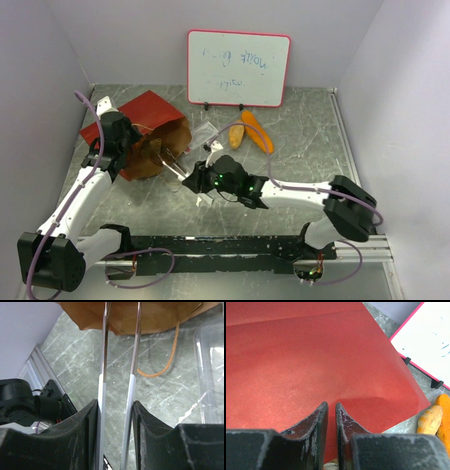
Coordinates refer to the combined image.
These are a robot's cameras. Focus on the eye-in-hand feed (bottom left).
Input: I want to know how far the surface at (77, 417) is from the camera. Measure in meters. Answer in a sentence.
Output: The camera is separated from the surface at (77, 417) by 0.100 meters.
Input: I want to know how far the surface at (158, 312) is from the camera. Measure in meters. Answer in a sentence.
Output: The camera is separated from the surface at (158, 312) by 0.270 meters.
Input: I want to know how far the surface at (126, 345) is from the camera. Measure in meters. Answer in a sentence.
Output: The camera is separated from the surface at (126, 345) by 0.327 meters.
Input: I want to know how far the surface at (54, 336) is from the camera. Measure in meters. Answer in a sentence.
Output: The camera is separated from the surface at (54, 336) by 0.519 meters.
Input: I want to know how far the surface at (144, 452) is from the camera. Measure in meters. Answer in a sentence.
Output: The camera is separated from the surface at (144, 452) by 0.071 meters.
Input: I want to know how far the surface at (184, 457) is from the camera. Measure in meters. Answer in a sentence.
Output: The camera is separated from the surface at (184, 457) by 0.034 meters.
